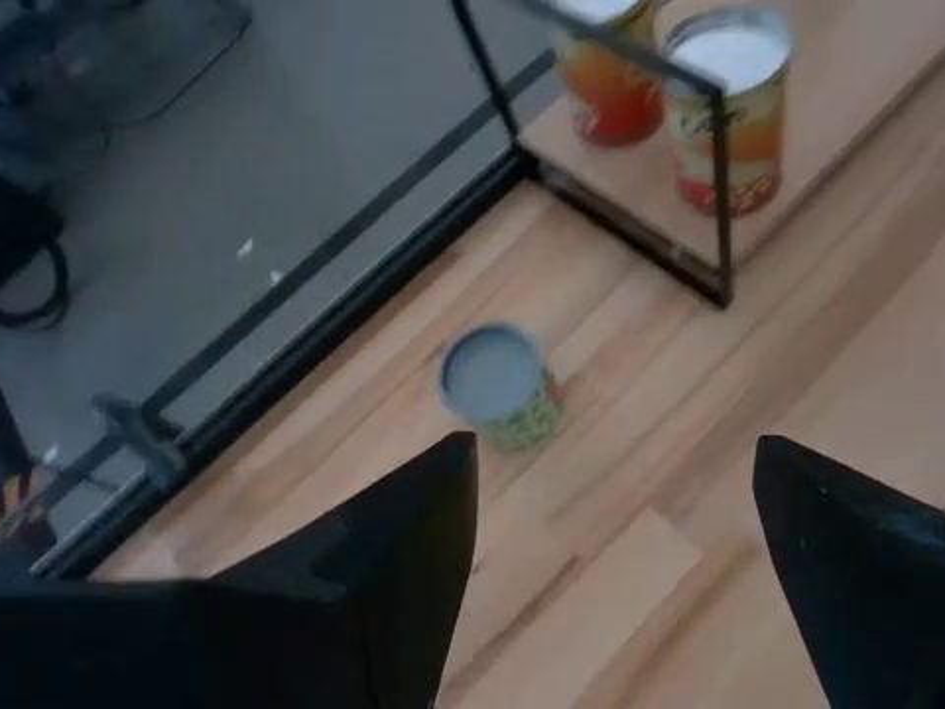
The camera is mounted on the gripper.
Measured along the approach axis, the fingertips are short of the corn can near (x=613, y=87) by 13.5 in.
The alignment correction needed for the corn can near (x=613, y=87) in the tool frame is 0.6 in right and 3.2 in up.
